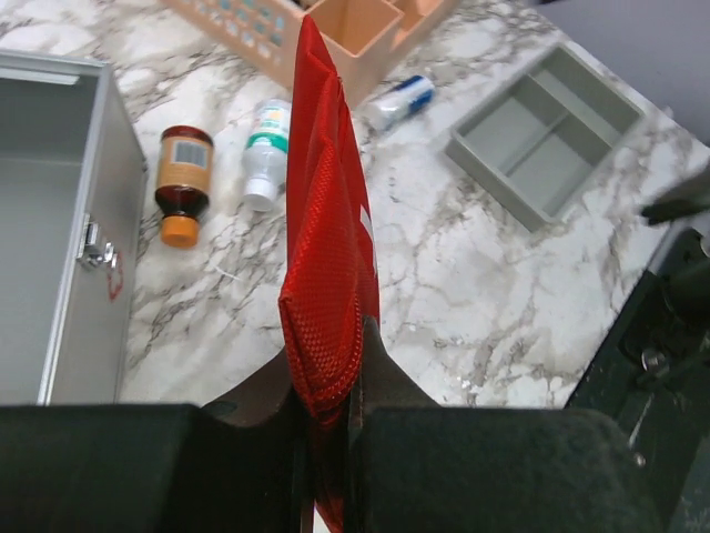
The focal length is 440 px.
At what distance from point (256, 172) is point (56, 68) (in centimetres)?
15.2

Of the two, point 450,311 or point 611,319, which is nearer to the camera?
point 450,311

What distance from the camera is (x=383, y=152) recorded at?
456mm

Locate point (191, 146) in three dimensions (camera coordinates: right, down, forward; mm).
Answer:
(-140, -105, 361)

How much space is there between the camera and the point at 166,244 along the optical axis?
14.02 inches

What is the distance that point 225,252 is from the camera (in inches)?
14.94

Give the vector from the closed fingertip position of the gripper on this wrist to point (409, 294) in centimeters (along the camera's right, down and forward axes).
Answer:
(5.4, 0.2, 25.4)

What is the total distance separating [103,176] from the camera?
0.906 feet

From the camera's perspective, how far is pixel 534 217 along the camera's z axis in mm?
443

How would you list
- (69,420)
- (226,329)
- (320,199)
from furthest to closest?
1. (226,329)
2. (320,199)
3. (69,420)

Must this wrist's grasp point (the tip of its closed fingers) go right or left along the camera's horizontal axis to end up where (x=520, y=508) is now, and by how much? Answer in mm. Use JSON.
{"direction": "right", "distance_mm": 18}

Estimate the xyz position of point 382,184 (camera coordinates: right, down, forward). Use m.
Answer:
(0.023, -0.089, 0.442)

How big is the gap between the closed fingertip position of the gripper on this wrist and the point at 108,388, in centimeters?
23.1

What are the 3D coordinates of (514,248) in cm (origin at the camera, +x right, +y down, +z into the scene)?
(16.0, -2.5, 44.8)

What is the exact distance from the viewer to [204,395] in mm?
334

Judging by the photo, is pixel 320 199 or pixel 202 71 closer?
pixel 320 199

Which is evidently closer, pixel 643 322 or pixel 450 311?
pixel 450 311

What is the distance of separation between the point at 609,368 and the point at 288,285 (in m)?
0.443

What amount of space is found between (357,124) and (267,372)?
40.9 centimetres

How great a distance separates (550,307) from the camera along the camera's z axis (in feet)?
1.418

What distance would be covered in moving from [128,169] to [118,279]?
0.281 feet

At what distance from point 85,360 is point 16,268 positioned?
143 millimetres

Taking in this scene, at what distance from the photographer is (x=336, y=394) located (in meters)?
0.082

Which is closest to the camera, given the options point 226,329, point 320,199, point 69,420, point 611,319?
point 69,420

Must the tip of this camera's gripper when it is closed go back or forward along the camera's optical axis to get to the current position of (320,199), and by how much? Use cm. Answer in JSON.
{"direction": "back", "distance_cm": 6.0}

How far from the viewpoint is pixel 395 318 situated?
39.0 cm

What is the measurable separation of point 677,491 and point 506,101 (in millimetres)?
438
